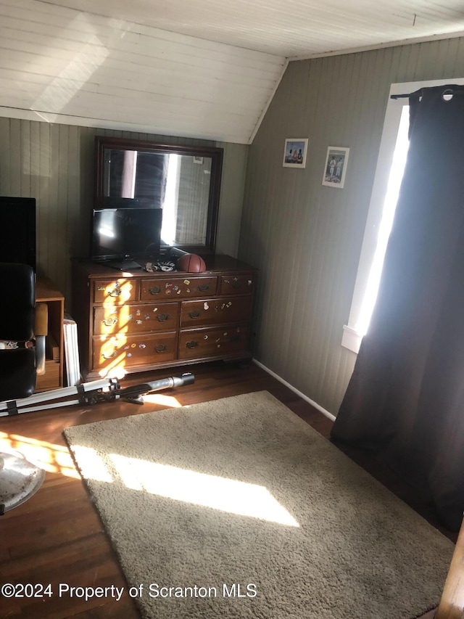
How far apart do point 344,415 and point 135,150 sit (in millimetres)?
2240

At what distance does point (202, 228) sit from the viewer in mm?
4035

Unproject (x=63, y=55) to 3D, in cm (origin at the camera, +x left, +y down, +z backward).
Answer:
(98, -148, -299)

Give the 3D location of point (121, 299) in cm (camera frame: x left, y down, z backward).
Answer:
(73, -7, -337)

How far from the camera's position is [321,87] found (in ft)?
10.8

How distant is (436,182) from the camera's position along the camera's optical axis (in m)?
2.50

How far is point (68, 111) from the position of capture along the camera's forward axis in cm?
330

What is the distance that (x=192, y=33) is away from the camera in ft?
10.1

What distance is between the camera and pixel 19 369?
2283mm

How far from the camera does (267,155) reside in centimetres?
386

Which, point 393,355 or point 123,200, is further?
point 123,200

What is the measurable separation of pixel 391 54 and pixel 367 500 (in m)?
2.37

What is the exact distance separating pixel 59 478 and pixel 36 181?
1924 millimetres

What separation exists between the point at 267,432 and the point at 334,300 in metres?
0.94

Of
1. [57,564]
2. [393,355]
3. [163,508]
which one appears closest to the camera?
[57,564]

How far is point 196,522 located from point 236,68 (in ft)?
9.28

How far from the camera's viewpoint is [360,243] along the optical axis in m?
3.08

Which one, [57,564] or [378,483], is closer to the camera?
[57,564]

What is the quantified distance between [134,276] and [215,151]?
1212 millimetres

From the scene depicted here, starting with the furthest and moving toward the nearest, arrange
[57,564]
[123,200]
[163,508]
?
[123,200] > [163,508] > [57,564]

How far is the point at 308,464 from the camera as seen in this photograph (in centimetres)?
283

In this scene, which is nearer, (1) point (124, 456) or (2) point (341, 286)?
(1) point (124, 456)

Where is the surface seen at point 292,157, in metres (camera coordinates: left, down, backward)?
(-0.42, -1.06, -3.57)
